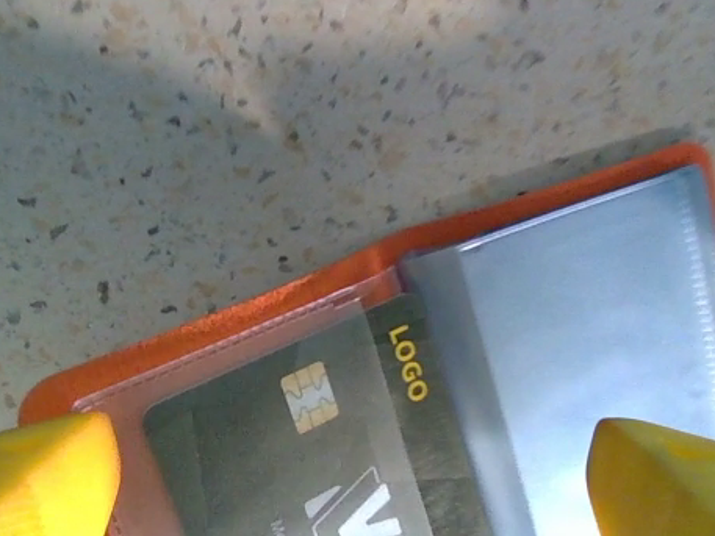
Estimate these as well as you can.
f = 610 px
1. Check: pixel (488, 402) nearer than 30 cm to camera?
yes
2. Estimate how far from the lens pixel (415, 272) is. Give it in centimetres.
approx. 12.3 cm
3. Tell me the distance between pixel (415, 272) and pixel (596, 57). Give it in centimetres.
approx. 6.2 cm
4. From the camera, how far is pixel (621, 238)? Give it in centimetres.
approx. 12.8 cm
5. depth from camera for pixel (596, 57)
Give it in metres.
approx. 0.130 m
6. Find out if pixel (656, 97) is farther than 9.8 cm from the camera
yes
